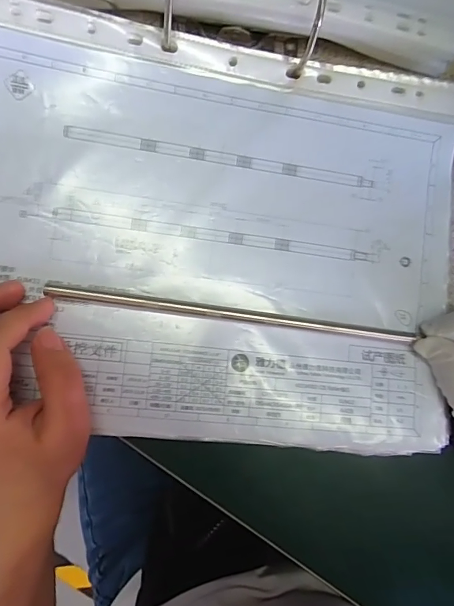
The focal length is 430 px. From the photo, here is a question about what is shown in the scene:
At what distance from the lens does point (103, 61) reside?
25.0 centimetres

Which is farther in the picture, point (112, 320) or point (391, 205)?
point (391, 205)

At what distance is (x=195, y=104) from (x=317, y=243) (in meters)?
0.112

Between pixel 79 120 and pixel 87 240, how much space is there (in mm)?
70

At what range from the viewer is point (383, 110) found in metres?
0.272

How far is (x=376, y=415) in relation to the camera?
261 mm

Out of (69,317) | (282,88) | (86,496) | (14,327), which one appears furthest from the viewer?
(86,496)

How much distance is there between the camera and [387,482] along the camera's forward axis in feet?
1.385

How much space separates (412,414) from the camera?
26.4 cm

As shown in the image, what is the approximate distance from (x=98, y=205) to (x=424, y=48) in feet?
0.781

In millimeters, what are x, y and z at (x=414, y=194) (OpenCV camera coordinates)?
(122, -70, 277)

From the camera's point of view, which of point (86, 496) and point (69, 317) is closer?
point (69, 317)

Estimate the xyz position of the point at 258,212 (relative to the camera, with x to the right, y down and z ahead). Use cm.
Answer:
(1.9, -5.5, 26.2)

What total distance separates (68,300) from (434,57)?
289mm

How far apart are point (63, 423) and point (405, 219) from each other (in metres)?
0.237

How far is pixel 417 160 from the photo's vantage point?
0.277 metres

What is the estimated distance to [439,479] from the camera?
37.4 cm

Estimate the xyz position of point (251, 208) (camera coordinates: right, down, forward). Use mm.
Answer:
(15, -58, 261)

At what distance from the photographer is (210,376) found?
25.0cm

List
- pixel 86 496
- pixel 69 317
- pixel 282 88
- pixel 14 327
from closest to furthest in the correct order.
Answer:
1. pixel 14 327
2. pixel 69 317
3. pixel 282 88
4. pixel 86 496

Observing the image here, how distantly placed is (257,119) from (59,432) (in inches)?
8.33

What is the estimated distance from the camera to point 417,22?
28.0 centimetres

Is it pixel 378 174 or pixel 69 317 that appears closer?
pixel 69 317
